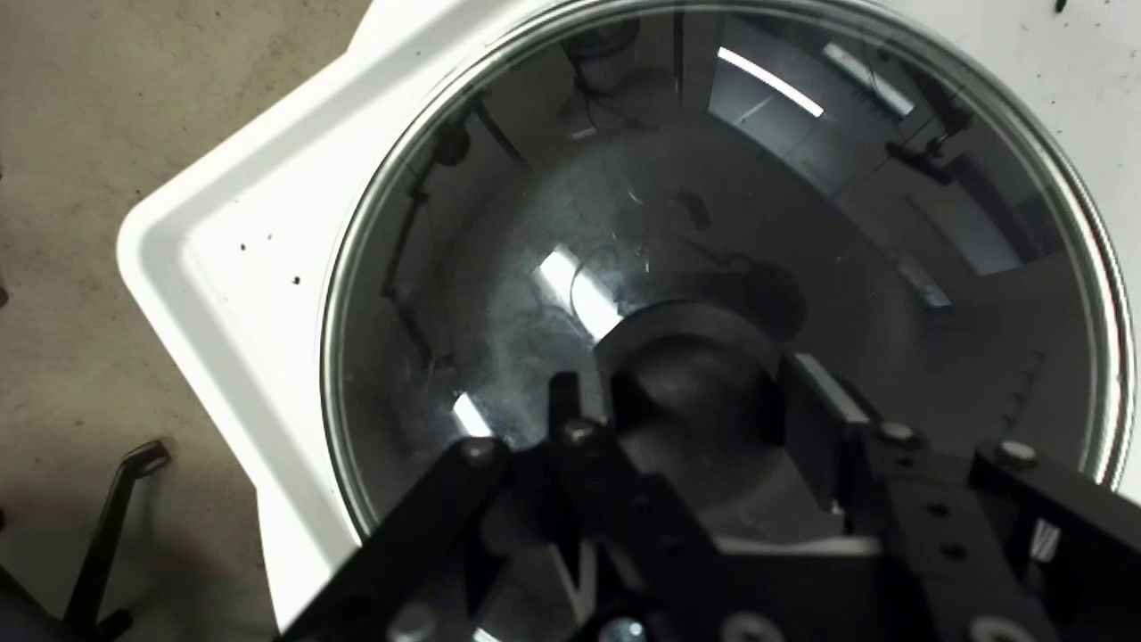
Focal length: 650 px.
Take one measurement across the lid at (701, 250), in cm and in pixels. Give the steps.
Physical size ≈ 24.3 cm
Endpoints: (334, 276), (1099, 223)
Apparent size = √((1099 − 334)² + (276 − 223)²) = 767 px
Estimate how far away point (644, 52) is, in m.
0.227
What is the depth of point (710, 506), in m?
0.168
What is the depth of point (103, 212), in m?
1.107
